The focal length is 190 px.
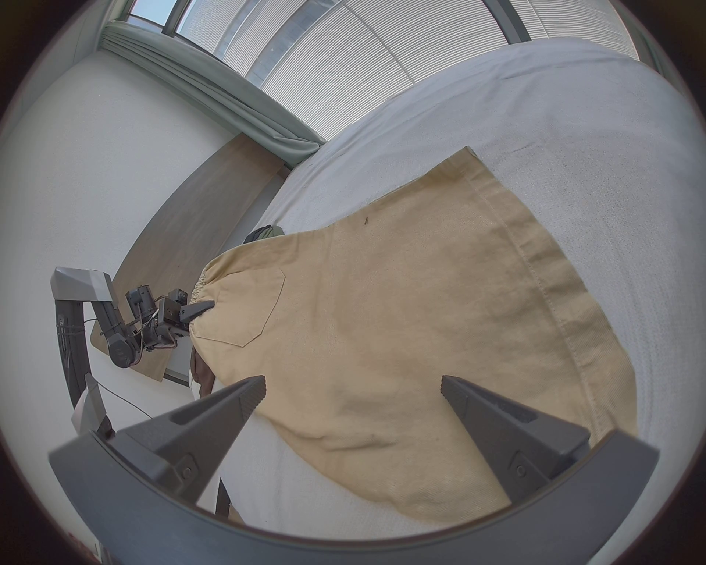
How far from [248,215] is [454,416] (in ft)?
4.101

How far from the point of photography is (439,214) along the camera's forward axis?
0.154m

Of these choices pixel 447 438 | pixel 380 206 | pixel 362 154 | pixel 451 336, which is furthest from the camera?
pixel 362 154

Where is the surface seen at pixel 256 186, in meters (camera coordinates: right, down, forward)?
(-0.611, -0.626, 1.068)

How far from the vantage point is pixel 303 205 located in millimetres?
498

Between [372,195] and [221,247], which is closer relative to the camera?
[372,195]

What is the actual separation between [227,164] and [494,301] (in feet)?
4.633

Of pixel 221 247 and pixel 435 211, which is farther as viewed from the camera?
pixel 221 247

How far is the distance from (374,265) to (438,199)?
8.8 cm

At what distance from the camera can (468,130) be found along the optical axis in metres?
0.189

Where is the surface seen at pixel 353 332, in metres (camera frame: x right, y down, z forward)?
(0.002, 0.040, 0.155)

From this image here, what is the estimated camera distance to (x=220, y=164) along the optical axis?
904mm

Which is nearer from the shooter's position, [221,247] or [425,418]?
[425,418]

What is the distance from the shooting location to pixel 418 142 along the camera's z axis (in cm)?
25.8

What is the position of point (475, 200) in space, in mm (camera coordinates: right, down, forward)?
(104, -70, 135)

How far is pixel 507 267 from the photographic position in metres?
0.101

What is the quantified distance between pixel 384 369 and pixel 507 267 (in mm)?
106

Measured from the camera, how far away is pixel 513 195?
113 mm

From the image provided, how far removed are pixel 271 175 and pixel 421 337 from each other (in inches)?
56.10

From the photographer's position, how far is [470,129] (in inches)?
7.42

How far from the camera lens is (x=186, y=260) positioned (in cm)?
74.8

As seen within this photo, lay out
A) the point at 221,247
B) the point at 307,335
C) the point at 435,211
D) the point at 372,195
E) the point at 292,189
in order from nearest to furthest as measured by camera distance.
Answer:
the point at 435,211 → the point at 307,335 → the point at 372,195 → the point at 292,189 → the point at 221,247

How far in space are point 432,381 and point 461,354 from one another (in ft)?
0.076
